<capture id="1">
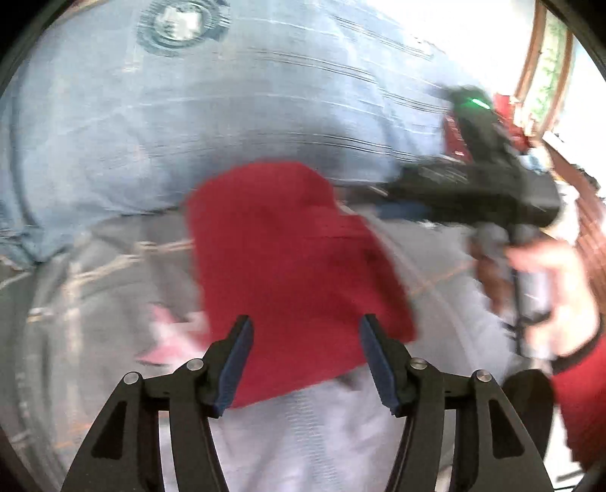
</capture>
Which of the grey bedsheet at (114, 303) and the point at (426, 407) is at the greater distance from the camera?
grey bedsheet at (114, 303)

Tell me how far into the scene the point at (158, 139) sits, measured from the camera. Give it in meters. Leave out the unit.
0.290

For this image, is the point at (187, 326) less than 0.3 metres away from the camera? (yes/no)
yes

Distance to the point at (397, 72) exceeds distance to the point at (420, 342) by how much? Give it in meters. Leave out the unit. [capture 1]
0.118

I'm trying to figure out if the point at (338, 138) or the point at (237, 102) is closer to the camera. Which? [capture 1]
point at (237, 102)

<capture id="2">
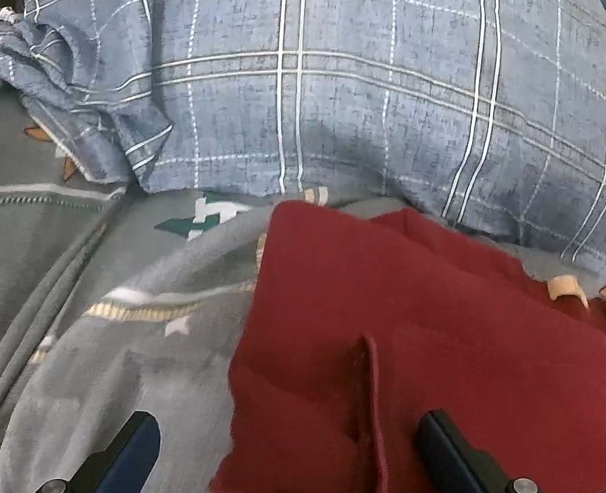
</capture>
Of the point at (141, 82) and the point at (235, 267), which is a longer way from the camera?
point at (141, 82)

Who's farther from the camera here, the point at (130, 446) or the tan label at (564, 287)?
tan label at (564, 287)

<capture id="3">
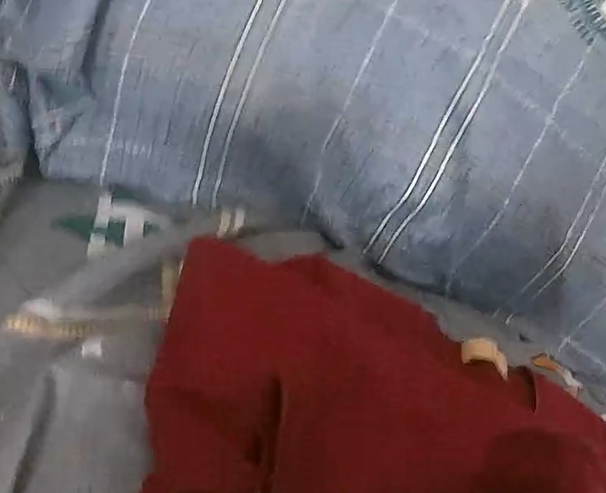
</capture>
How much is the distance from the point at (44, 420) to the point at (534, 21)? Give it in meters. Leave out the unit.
0.467

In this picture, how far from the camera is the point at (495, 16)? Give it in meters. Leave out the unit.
0.379

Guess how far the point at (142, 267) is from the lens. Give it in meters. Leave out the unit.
0.297

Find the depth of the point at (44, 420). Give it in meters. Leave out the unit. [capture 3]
0.211

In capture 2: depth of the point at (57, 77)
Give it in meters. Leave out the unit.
0.223

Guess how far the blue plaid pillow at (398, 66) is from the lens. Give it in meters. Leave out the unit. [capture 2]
0.251

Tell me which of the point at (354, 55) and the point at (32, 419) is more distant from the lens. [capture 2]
point at (354, 55)

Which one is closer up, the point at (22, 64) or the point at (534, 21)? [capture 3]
point at (22, 64)

